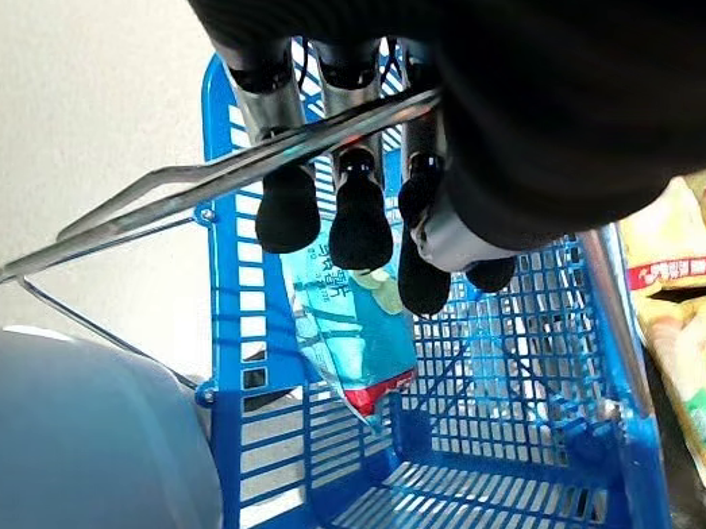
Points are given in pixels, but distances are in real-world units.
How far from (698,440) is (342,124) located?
1.461ft

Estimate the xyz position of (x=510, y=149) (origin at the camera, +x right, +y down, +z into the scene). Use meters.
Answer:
(0.023, -0.017, 0.063)

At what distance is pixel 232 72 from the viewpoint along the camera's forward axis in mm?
109

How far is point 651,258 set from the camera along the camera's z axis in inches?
15.83

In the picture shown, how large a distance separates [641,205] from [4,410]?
0.224 metres

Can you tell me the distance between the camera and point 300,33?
0.244ft

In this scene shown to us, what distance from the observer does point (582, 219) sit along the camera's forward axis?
0.070 m

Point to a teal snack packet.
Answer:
(344, 327)

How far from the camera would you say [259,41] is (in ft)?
0.255

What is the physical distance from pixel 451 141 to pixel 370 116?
2.6 centimetres

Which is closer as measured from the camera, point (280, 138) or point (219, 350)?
point (280, 138)

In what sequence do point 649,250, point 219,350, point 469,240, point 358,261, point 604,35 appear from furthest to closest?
point 649,250 → point 219,350 → point 358,261 → point 469,240 → point 604,35

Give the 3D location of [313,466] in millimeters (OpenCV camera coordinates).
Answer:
(-32, 167, 344)

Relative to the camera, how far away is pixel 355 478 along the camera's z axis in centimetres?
38.4

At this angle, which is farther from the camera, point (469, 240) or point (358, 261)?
point (358, 261)

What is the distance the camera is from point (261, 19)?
71 mm

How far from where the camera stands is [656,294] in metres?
0.403

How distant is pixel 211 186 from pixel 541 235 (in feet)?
0.244
